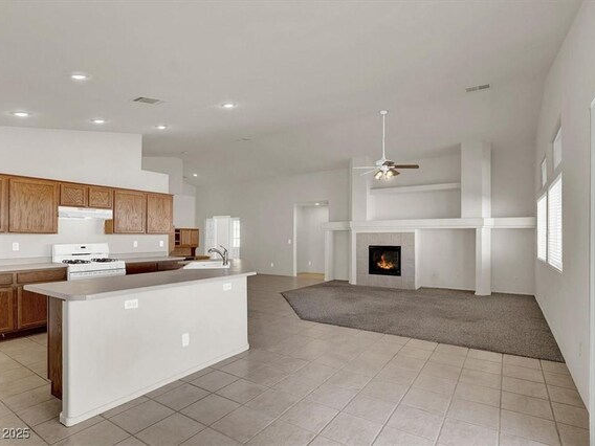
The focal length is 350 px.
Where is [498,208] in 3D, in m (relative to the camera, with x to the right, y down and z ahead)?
(4.36, -0.31, 7.51)

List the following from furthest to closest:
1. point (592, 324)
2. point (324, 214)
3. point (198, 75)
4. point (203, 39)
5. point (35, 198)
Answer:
point (324, 214) > point (35, 198) > point (198, 75) > point (203, 39) > point (592, 324)

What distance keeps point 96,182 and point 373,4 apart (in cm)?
519

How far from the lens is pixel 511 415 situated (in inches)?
101

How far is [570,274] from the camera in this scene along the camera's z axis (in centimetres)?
312

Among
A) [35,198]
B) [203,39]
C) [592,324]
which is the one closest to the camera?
[592,324]

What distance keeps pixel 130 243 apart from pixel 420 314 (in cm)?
520

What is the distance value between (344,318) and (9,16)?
497 cm

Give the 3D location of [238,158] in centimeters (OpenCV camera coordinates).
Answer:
(-162, -177, 970)

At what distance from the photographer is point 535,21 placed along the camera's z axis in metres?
3.16

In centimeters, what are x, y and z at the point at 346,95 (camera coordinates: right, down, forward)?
(69, -180, 494)

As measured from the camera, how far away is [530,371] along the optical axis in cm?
337

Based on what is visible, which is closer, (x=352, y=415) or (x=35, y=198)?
(x=352, y=415)

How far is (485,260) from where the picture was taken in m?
7.23

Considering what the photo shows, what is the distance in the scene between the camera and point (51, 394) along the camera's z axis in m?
2.95

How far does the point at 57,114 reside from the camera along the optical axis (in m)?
4.87

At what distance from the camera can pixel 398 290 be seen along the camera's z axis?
7.91 m

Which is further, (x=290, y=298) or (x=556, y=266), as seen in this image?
(x=290, y=298)

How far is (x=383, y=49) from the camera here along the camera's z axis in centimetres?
354

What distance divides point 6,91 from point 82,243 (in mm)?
2502

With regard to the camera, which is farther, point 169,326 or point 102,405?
point 169,326

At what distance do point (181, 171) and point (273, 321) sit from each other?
5960mm

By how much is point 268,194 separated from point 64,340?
28.9ft
